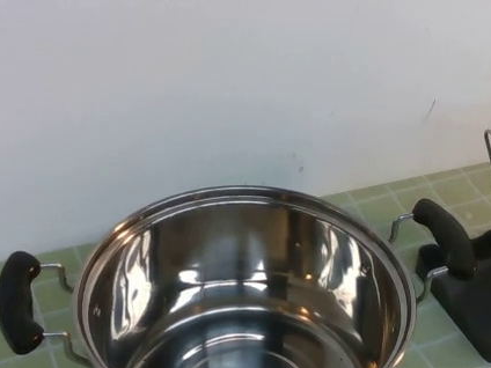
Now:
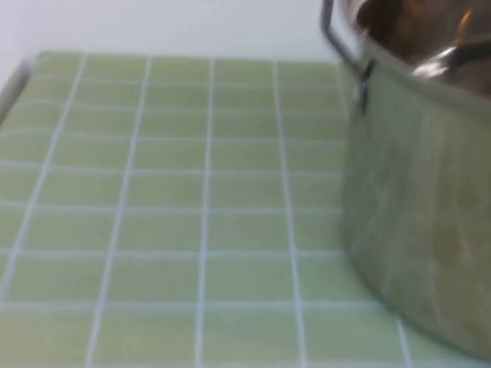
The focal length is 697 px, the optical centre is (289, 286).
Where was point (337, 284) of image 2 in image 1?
out of view
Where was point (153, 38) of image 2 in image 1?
out of view
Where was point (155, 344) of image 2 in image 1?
out of view
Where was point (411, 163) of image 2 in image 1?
out of view
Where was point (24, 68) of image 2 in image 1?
out of view
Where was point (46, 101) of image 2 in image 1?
out of view
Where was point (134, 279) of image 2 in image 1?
out of view
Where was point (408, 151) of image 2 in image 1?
out of view
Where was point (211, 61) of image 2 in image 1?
out of view
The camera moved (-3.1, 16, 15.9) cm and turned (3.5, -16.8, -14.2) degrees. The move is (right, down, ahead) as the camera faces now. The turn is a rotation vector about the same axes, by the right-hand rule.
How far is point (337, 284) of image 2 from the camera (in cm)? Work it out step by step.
In image 1: out of view, so can't triangulate
Depth ~ 36.6 cm
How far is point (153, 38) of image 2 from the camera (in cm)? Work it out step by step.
In image 1: out of view, so can't triangulate
Depth ~ 55.9 cm
